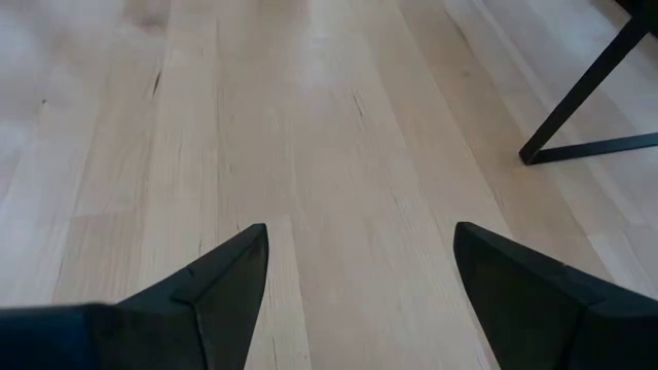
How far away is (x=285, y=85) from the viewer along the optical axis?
28.3 cm

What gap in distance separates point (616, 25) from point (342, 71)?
29.1cm

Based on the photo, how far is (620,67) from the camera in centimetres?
30.5

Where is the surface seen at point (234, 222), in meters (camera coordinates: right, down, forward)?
(-0.060, 0.025, 0.216)

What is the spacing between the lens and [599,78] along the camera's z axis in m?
0.18

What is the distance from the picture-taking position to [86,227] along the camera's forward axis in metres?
0.21

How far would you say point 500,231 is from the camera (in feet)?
0.71

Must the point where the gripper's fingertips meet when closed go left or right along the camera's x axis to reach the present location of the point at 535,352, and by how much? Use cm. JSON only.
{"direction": "right", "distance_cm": 3.3}

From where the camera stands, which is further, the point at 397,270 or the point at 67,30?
the point at 67,30

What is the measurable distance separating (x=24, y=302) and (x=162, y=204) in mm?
88

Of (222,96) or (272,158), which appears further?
(222,96)

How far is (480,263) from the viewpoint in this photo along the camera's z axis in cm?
9.0

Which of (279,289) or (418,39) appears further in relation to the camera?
(418,39)

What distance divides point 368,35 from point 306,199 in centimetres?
18.9

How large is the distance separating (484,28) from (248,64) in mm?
235

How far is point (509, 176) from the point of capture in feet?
0.79

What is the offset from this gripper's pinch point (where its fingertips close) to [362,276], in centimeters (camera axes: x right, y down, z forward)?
(0.9, 3.7, 9.0)

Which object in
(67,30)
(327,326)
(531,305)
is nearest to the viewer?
(531,305)

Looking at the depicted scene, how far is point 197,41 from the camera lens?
0.31 m

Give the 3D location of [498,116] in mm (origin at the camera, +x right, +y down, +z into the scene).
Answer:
(137, -54, 270)

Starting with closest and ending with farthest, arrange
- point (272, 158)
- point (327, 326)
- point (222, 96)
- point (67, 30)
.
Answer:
point (327, 326) → point (272, 158) → point (222, 96) → point (67, 30)

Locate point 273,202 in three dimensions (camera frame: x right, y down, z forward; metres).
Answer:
(-0.037, 0.013, 0.224)

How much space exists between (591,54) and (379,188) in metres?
0.26

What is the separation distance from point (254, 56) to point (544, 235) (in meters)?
0.27

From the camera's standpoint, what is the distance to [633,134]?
0.26 meters

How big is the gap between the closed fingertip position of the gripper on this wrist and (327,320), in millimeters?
97

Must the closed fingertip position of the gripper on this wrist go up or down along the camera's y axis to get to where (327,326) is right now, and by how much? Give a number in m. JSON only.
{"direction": "down", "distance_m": 0.060}
